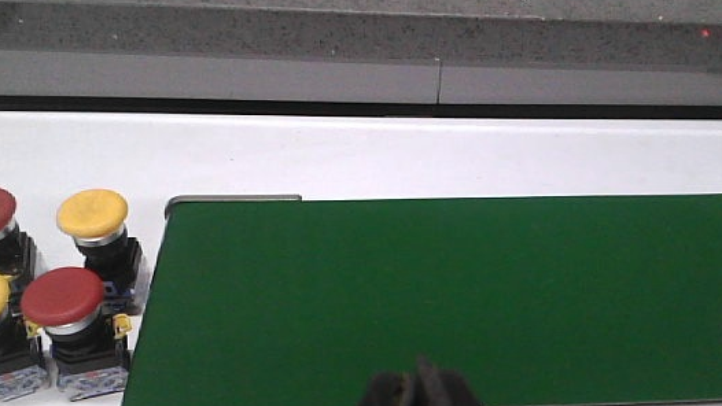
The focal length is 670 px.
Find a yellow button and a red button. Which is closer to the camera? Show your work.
Yellow button: at (95, 213), depth ≈ 38.3 cm
Red button: at (63, 295), depth ≈ 34.1 cm
Depths: 34.1 < 38.3
Closer: red button
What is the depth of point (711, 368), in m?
0.337
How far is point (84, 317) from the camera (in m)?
0.339
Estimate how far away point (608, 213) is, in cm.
41.4
